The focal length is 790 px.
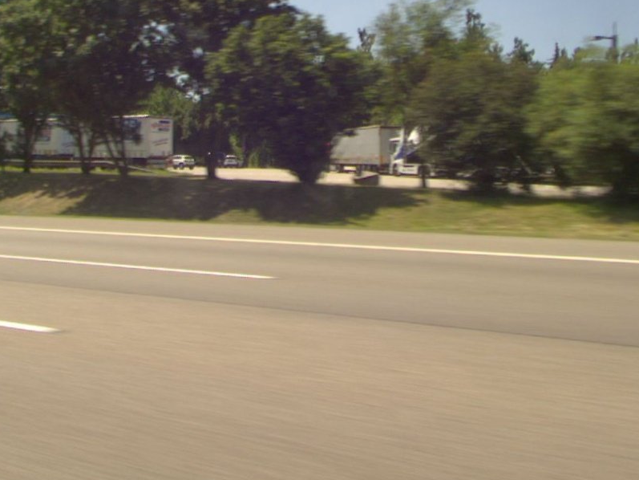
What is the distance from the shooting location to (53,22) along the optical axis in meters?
32.6

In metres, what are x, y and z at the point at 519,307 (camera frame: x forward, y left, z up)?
(8.35, -2.03, -0.65)

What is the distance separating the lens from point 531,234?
17472mm

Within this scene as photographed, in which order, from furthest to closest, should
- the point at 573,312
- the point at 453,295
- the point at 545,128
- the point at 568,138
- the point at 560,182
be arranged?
the point at 560,182 > the point at 545,128 > the point at 568,138 > the point at 453,295 > the point at 573,312

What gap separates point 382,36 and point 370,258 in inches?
763

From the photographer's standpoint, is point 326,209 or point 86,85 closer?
point 326,209

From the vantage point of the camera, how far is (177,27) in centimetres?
2924

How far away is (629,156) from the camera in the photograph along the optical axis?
71.6 ft

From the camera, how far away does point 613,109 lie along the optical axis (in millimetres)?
21386

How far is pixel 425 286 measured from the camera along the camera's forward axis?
9.70 m

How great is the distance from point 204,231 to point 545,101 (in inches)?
470

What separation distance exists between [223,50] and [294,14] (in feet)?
16.5

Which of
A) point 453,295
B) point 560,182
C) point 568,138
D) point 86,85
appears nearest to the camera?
point 453,295

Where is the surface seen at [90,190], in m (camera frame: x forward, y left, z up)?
(31.04, 9.18, 1.88)

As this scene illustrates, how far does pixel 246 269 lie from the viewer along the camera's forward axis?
36.6 ft

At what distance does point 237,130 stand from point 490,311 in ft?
65.3

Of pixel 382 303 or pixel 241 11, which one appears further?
pixel 241 11

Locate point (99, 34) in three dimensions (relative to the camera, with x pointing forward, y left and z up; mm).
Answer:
(33371, 9646, 8618)

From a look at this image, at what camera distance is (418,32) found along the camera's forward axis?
92.2 ft

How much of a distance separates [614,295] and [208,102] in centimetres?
2050

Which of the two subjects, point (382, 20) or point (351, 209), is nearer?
point (351, 209)

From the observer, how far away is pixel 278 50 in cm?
2442

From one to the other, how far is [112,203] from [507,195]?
14.3 m
